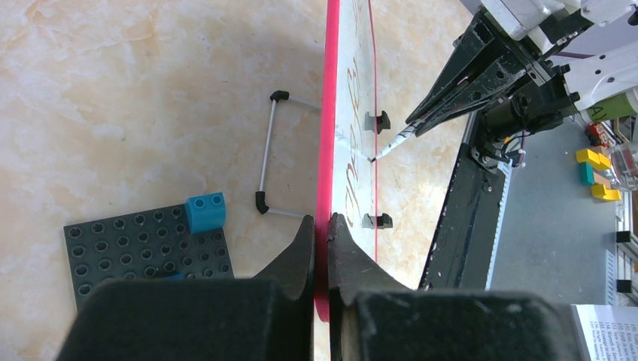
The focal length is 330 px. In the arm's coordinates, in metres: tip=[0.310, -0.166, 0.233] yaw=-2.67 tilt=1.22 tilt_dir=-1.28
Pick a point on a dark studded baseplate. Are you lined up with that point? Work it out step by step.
Dark studded baseplate: at (136, 246)
Going straight down, the gripper lands at: (231, 257)
Error right in the image ≈ -0.089 m
Error up in the image ≈ 0.005 m
Image right, in the arm's axes = (cos(yaw), sin(yaw)) = (cos(-2.67), sin(-2.67)) = (-0.891, -0.454)
Image up, in the arm's axes = (-sin(yaw), cos(yaw)) = (0.454, -0.891)
Move = error right · image right + error up · image up = -0.089 · (-0.891, -0.454) + 0.005 · (0.454, -0.891) = (0.082, 0.036) m
Goal = tip + move = (0.310, -0.166) + (0.082, 0.036) = (0.392, -0.130) m
Length of the move = √(0.082² + 0.036²) = 0.090 m
Lined up (within 0.02 m)? 0.090 ≥ 0.02, so no
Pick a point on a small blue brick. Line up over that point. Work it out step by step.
Small blue brick: at (205, 207)
Going straight down, the gripper lands at: (231, 257)
Error right in the image ≈ -0.036 m
Error up in the image ≈ 0.040 m
Image right, in the arm's axes = (cos(yaw), sin(yaw)) = (cos(-2.67), sin(-2.67)) = (-0.891, -0.454)
Image up, in the arm's axes = (-sin(yaw), cos(yaw)) = (0.454, -0.891)
Move = error right · image right + error up · image up = -0.036 · (-0.891, -0.454) + 0.040 · (0.454, -0.891) = (0.050, -0.019) m
Goal = tip + move = (0.310, -0.166) + (0.050, -0.019) = (0.360, -0.185) m
Length of the move = √(0.050² + (-0.019)²) = 0.053 m
Already lined up (within 0.02 m)? 0.053 ≥ 0.02, so no
